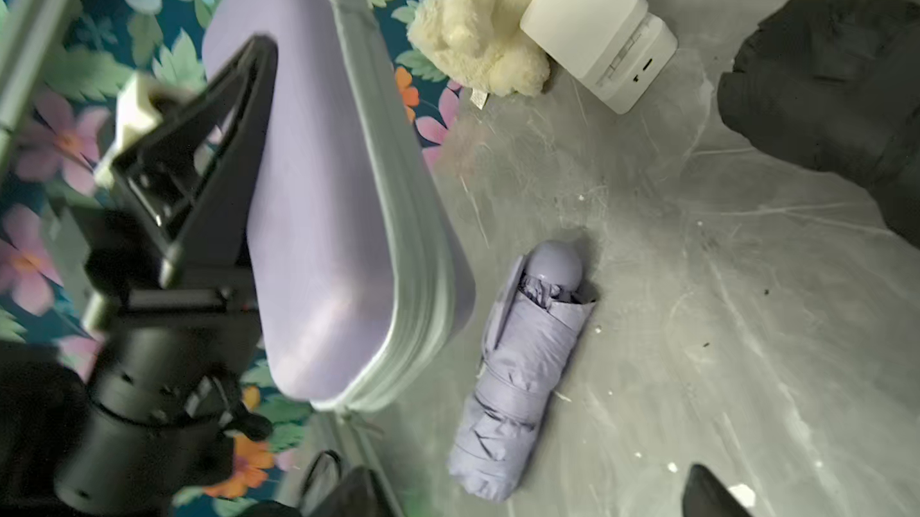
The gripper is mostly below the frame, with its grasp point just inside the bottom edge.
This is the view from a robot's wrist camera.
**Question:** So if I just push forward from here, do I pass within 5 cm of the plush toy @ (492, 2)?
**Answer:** no

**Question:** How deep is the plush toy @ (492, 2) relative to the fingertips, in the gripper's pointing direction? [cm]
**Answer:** 38.3 cm

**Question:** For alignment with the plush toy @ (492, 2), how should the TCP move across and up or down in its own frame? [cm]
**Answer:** 2.4 cm left and 9.6 cm up

